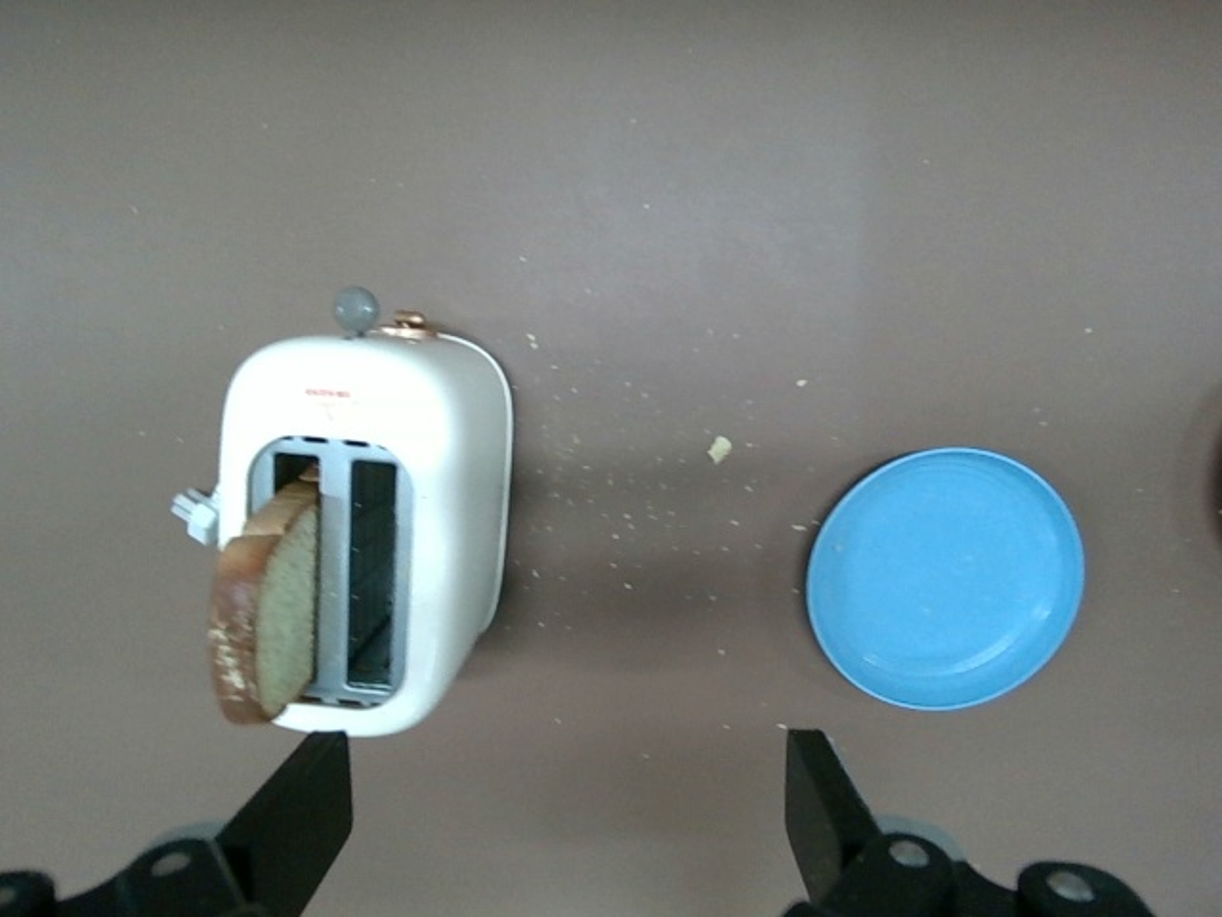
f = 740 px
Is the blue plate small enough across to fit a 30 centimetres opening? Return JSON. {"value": true}
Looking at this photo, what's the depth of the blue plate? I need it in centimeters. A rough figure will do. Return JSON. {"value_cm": 55}
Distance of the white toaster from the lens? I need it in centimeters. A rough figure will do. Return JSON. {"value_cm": 39}
